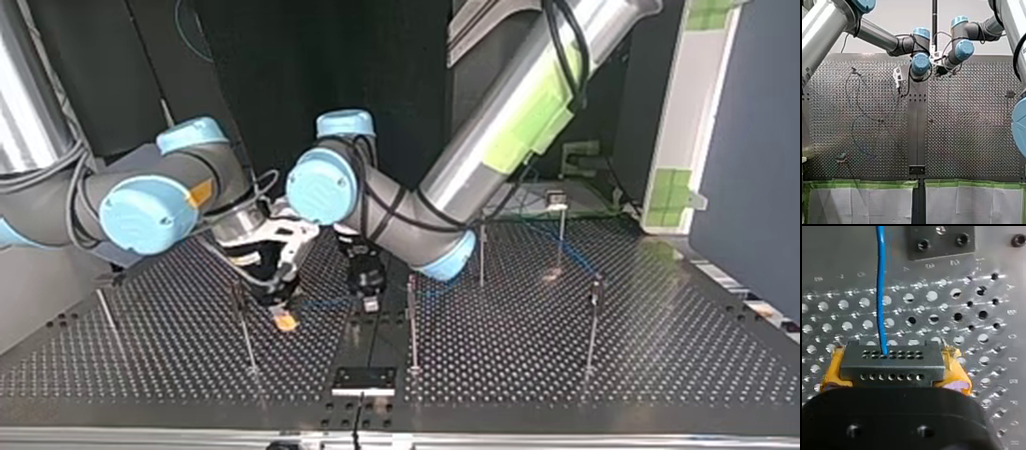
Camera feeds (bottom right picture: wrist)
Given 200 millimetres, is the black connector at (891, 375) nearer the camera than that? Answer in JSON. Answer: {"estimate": true}
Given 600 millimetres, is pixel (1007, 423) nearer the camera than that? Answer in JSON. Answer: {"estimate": true}
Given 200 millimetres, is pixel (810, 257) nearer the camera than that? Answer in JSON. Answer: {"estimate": false}
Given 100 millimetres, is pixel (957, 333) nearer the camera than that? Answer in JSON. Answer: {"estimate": false}
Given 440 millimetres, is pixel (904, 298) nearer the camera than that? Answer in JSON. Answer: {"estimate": true}
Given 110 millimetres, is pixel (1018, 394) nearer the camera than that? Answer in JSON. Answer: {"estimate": false}
